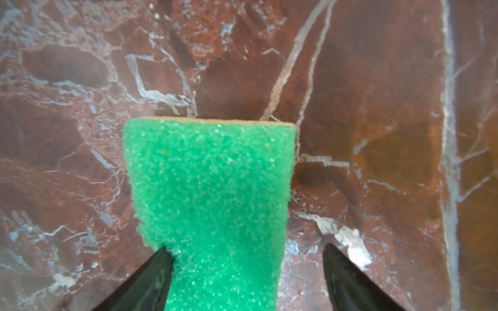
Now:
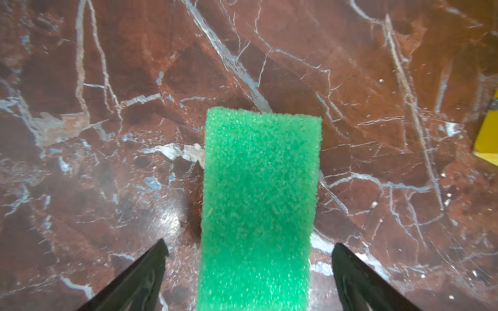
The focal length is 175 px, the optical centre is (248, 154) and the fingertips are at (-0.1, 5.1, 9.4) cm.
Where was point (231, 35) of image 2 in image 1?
[472, 131]
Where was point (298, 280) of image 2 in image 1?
out of view
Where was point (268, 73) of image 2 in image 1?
[482, 193]
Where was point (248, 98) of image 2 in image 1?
[439, 208]
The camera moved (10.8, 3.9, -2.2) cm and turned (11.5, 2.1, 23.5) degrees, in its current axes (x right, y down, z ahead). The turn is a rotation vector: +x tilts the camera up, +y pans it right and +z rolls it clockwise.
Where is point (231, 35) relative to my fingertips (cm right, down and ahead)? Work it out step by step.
In image 1: (472, 131)
Lens distortion: small
Without the rotation = (472, 131) rotated by (-11.5, -2.1, -23.5) degrees = (427, 87)
Shift in x = 427 - 231 = 196 px
Pixels from centre = 427 - 248 = 179 px
Depth = (focal length · move right - pixels from centre · move ahead) / shift = (175 · 10.8 - 179 · (-2.2)) / 196 = (1890 - (-393.8)) / 196 = 2283.8 / 196 = 11.7 cm
Right of the camera ≈ -1.1 cm
Down from the camera ≈ -7.5 cm
Offset = (right, down, depth) - fingertips = (-1.1, -7.5, 11.7) - (-0.1, 5.1, 9.4) = (-1.0, -12.6, 2.3) cm
Is that point where the fingertips would close? no
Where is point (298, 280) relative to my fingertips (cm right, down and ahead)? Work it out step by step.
In image 1: out of view, so can't triangulate
Depth ≈ 10.6 cm
Right of the camera ≈ 3.1 cm
Down from the camera ≈ 7.1 cm
Offset = (right, down, depth) - fingertips = (3.1, 7.1, 10.6) - (-0.1, 5.1, 9.4) = (3.2, 2.0, 1.2) cm
Is that point where the fingertips would close? no
